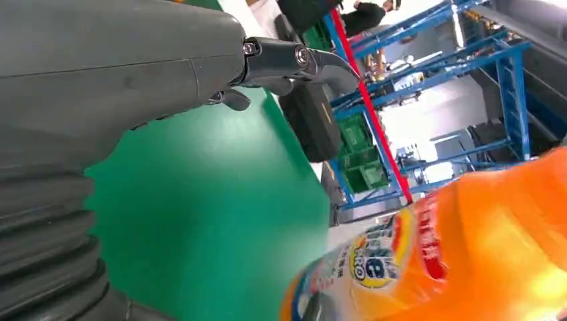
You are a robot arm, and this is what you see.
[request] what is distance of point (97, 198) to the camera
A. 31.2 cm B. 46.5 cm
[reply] A.
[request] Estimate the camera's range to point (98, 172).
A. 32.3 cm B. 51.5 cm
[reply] A.
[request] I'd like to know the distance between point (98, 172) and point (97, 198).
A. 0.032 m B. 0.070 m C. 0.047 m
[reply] A.
